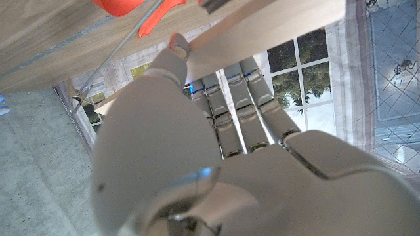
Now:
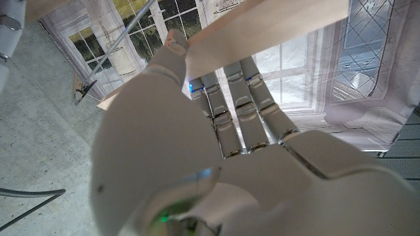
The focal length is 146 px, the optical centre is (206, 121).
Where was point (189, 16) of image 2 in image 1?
hidden
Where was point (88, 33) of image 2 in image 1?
[100, 98]
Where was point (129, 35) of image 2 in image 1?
hidden
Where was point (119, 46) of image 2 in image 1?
hidden
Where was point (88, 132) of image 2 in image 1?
[73, 203]
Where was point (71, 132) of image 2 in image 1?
[52, 206]
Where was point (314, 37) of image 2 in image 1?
[342, 108]
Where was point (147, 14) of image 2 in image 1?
hidden
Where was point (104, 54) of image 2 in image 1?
hidden
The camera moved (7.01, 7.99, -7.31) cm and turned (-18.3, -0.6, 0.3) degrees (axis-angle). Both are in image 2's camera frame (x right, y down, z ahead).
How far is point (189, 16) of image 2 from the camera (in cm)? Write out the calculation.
In image 1: hidden, so can't triangulate
Depth ~ 56.4 cm
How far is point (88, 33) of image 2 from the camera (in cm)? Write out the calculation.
In image 1: (100, 98)
Lens distortion: small, but non-square pixels can throw off triangulation
Depth ~ 71.0 cm
